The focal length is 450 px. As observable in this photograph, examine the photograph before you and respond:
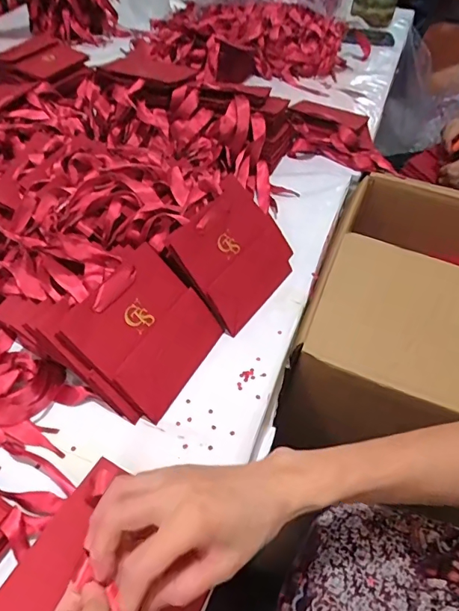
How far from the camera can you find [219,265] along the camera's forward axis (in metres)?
0.53

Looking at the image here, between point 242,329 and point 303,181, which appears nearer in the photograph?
point 242,329

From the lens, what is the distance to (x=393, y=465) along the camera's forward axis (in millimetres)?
350

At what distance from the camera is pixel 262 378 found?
19.51 inches

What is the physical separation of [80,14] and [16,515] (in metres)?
1.12

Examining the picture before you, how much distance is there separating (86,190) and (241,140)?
0.27 metres

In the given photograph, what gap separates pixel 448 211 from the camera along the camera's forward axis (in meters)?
0.72

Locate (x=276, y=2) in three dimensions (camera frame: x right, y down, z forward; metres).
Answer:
(0.111, -0.712, 1.054)

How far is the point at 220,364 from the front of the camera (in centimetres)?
50.4

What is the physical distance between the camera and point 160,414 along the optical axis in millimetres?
454

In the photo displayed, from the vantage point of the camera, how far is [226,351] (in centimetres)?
51.8

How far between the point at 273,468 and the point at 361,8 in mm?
1406

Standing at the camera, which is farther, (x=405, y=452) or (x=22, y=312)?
(x=22, y=312)

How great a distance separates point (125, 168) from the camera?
55.7cm

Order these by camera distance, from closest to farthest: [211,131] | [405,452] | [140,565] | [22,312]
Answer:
[140,565] < [405,452] < [22,312] < [211,131]

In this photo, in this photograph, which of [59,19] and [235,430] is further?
[59,19]

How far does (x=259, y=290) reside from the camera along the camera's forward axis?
1.835ft

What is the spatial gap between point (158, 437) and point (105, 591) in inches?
6.18

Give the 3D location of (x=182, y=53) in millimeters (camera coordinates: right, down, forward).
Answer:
(-90, -485, 863)

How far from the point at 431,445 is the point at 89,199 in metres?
0.45

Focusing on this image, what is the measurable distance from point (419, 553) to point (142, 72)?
0.87 metres

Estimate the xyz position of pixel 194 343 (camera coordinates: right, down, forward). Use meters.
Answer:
(-0.039, 0.043, 0.505)

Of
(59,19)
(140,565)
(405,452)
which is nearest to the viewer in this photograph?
(140,565)
